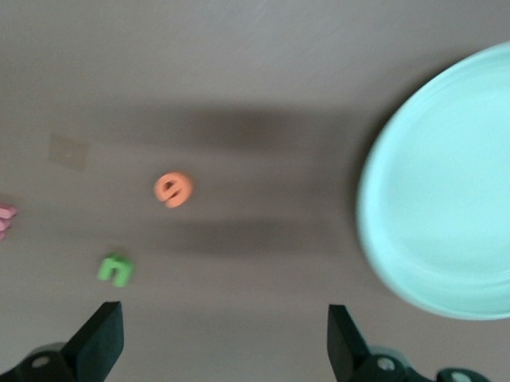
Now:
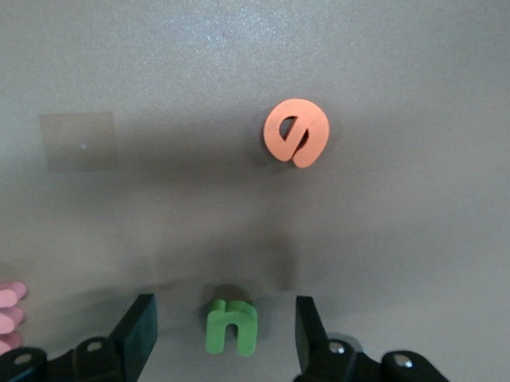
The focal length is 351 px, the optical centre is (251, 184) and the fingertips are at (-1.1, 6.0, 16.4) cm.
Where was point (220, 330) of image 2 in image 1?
[108, 269]
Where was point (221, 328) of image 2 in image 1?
[109, 268]
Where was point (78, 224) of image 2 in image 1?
[53, 190]
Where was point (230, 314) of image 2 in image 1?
[117, 263]
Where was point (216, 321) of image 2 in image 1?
[107, 263]
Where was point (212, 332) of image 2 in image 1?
[103, 268]
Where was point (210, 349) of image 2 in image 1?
[99, 277]
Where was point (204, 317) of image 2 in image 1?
[101, 259]
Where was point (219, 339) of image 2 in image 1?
[106, 273]
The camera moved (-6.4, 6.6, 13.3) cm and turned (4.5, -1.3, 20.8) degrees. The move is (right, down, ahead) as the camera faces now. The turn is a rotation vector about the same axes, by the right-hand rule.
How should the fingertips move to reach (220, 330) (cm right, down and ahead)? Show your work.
Same point in image 1: (108, 269)
Lens distortion: small
Corrected for the turn = (108, 269) rotated by (-4.5, 1.3, -20.8) degrees = (158, 343)
Disparity in x = 158 - 220 = -62 px
Pixels from centre = 158 - 251 = -93 px
Depth = (focal length * move right - pixels from centre * move ahead) / disparity = (351 * (-6.4) - (-93) * 13.3) / (-62) = (-2246.4 - (-1236.9)) / (-62) = -1009.5 / (-62) = 16.3 cm
Right of the camera = (x - centre x) * depth / focal length = (220 - 251) * 16.3 / 351 = -1.4 cm
Down from the camera = (y - centre y) * depth / focal length = (330 - 184) * 16.3 / 351 = 6.8 cm
From the fingertips = (right, down, depth) - fingertips = (-1.4, 6.8, 16.3) - (-1.1, 6.0, 16.4) = (-0.3, 0.8, -0.1) cm
Between the fingers? yes
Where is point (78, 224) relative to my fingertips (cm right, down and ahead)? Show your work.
Same point in image 1: (53, 190)
Lens distortion: small
Corrected for the turn = (53, 190) rotated by (-4.5, 1.3, -20.8) degrees = (81, 286)
Disparity in y = 286 - 224 = 62 px
Pixels from centre = 286 - 184 = 102 px
Depth = (focal length * move down - pixels from centre * move ahead) / disparity = (351 * 6.6 - 102 * 13.3) / 62 = (2316.6 - 1356.6) / 62 = 960 / 62 = 15.5 cm
Right of the camera = (x - centre x) * depth / focal length = (78 - 251) * 15.5 / 351 = -7.6 cm
Down from the camera = (y - centre y) * depth / focal length = (224 - 184) * 15.5 / 351 = 1.8 cm
From the fingertips = (right, down, depth) - fingertips = (-7.6, 1.8, 15.5) - (-1.1, 6.0, 16.4) = (-6.5, -4.2, -0.9) cm
Between the fingers? no
